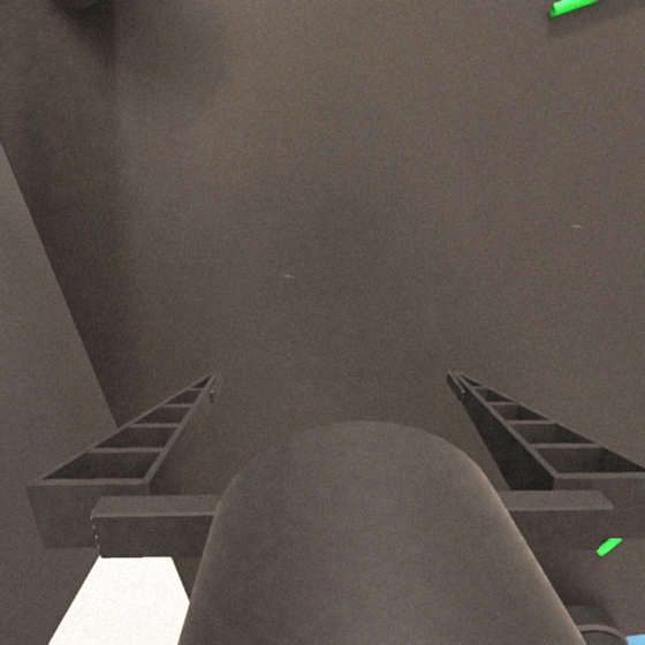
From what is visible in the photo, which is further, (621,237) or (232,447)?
(232,447)

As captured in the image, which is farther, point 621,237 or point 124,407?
point 124,407

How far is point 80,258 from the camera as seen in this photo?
263mm

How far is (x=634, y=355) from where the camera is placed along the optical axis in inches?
11.47

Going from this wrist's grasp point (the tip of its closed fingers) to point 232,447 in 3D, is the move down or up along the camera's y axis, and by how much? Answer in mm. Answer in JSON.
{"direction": "down", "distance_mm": 77}

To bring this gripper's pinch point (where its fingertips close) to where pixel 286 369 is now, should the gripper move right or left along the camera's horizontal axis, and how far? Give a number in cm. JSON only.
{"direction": "left", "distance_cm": 3.2}

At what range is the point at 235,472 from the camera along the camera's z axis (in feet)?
1.058

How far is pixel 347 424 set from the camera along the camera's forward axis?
75 mm

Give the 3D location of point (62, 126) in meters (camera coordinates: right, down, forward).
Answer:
(-0.154, -0.117, 0.236)

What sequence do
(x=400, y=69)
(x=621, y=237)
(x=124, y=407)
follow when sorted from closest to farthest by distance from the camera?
(x=400, y=69) → (x=621, y=237) → (x=124, y=407)

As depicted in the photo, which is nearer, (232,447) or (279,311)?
(279,311)

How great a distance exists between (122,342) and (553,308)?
12.02 inches

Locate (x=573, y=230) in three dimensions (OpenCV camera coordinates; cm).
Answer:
(16.4, -6.0, 26.0)

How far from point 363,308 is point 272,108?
0.136 metres

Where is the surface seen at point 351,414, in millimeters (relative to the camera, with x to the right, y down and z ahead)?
(23, 70, 305)

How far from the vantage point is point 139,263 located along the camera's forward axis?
26.4 centimetres

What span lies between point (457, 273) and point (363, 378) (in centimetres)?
10.0

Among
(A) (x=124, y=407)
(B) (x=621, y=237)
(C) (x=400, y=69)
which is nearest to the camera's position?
(C) (x=400, y=69)

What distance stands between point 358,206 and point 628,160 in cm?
16.9

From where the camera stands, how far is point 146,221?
0.255 meters

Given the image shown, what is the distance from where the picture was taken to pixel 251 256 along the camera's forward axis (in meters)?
0.263

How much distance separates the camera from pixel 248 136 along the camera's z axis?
23.9cm

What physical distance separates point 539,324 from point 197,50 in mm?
279

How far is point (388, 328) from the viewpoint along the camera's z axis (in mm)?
282

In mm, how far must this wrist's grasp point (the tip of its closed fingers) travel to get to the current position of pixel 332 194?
137

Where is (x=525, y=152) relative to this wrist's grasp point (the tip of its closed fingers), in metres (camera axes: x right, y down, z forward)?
(0.120, -0.127, 0.083)

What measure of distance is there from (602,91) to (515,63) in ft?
0.183
